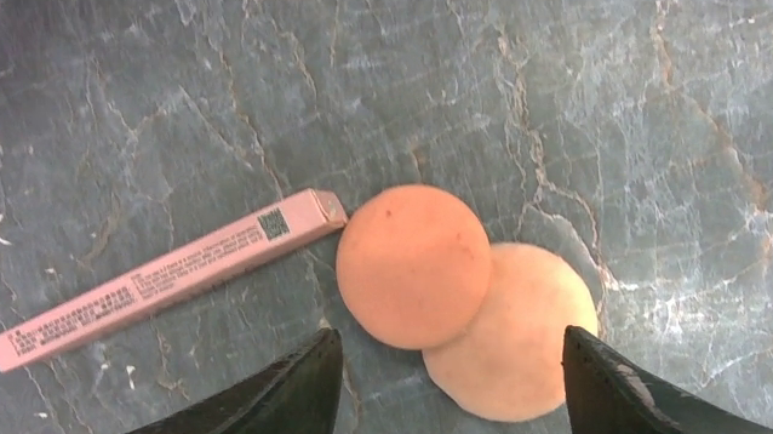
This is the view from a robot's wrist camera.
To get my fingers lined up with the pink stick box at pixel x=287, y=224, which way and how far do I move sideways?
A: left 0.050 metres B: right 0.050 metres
A
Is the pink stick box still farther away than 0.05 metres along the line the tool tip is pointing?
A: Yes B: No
B
